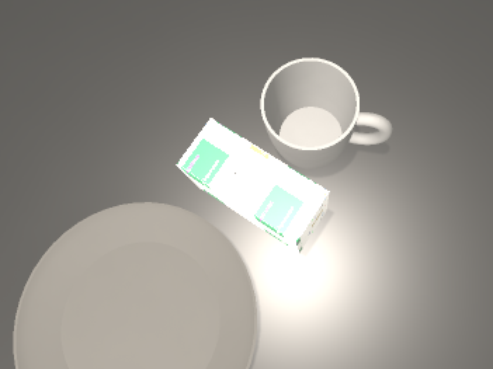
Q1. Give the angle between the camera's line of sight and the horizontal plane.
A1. 75°.

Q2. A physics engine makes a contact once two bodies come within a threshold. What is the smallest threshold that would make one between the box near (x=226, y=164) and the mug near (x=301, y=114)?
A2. 0.012 m.

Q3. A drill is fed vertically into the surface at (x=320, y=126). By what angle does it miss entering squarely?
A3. 0°.

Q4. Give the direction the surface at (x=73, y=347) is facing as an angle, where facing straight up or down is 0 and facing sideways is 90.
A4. 0°.

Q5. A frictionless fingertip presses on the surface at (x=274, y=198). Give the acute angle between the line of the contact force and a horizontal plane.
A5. 90°.

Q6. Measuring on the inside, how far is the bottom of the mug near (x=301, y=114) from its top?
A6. 0.075 m.

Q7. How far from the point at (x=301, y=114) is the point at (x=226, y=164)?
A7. 0.111 m.

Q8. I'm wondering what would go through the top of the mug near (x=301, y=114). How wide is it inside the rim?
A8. 0.066 m.

